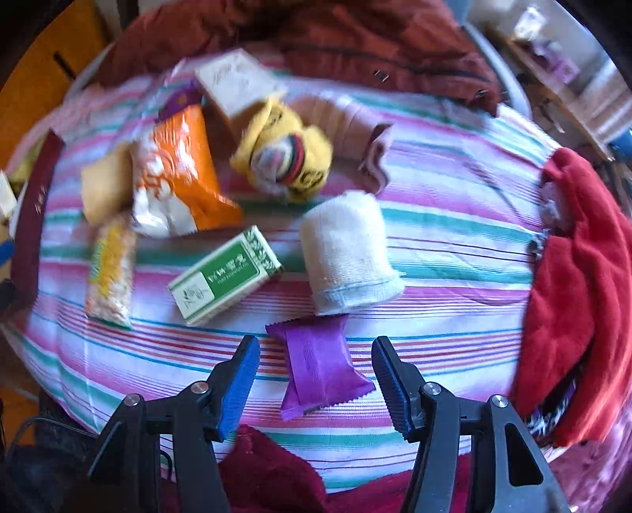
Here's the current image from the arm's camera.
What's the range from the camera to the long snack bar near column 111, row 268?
0.154 metres.
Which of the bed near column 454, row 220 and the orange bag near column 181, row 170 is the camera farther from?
The bed.
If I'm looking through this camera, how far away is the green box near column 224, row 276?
0.146 metres.
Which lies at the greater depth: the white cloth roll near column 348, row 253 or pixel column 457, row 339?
Pixel column 457, row 339.
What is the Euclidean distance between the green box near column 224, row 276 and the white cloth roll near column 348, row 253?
0.077 metres.
